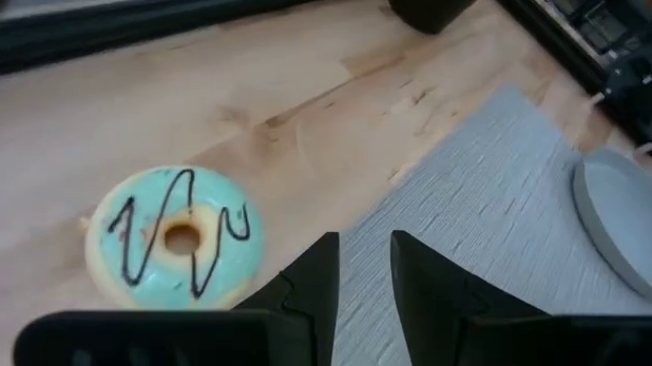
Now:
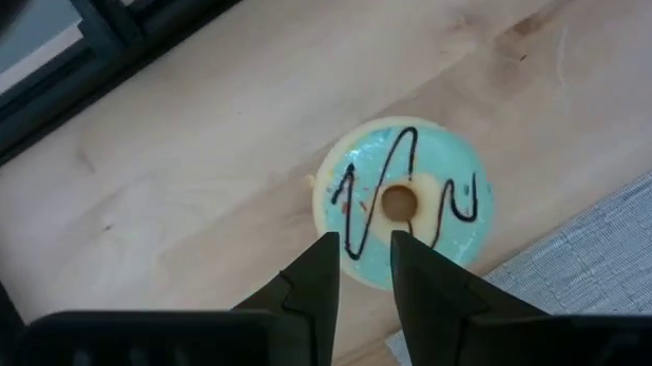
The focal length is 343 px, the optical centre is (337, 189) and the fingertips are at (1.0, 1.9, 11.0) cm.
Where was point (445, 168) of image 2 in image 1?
[220, 199]
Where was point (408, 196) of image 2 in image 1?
[191, 235]
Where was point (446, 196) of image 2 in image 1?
[223, 221]
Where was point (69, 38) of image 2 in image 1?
out of view
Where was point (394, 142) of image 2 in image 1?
[173, 180]
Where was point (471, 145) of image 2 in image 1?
[241, 187]
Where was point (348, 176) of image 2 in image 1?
[128, 207]
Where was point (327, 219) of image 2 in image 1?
[102, 248]
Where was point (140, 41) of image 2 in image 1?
out of view
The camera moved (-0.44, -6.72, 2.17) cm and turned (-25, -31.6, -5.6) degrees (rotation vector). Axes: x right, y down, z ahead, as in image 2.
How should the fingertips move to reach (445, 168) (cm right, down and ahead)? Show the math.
Match in image 1: (220, 199)
Lens distortion: small
Corrected for the turn = (220, 199) rotated by (25, 31.6, 5.6) degrees = (424, 37)
Disparity in y = 37 - 168 = -131 px
Pixels from centre = 37 - 189 = -152 px
Depth = (focal length * move down - pixels from centre * move ahead) / disparity = (343 * (-6.72) - (-152) * 2.17) / (-131) = (-2304.96 - (-329.84)) / (-131) = -1975.12 / (-131) = 15.1 cm
Right of the camera = (x - centre x) * depth / focal length = (445 - 337) * 15.1 / 343 = 4.8 cm
Down from the camera = (y - centre y) * depth / focal length = (168 - 189) * 15.1 / 343 = -0.9 cm
Offset = (right, down, depth) - fingertips = (4.8, -0.9, 15.1) - (1.0, 1.9, 11.0) = (3.8, -2.8, 4.1) cm
Between the fingers? no
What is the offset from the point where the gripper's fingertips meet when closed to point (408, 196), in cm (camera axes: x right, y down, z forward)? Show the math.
Match in image 1: (191, 235)
Lens distortion: small
Corrected for the turn = (191, 235) rotated by (25, 31.6, 5.6) degrees = (393, 75)
Disparity in y = 75 - 196 = -121 px
Pixels from centre = 75 - 189 = -114 px
Depth = (focal length * move down - pixels from centre * move ahead) / disparity = (343 * (-6.72) - (-114) * 2.17) / (-121) = (-2304.96 - (-247.38)) / (-121) = -2057.58 / (-121) = 17.0 cm
Right of the camera = (x - centre x) * depth / focal length = (408 - 337) * 17.0 / 343 = 3.5 cm
Down from the camera = (y - centre y) * depth / focal length = (196 - 189) * 17.0 / 343 = 0.3 cm
Offset = (right, down, depth) - fingertips = (3.5, 0.3, 17.0) - (1.0, 1.9, 11.0) = (2.5, -1.6, 6.0) cm
Between the fingers? no
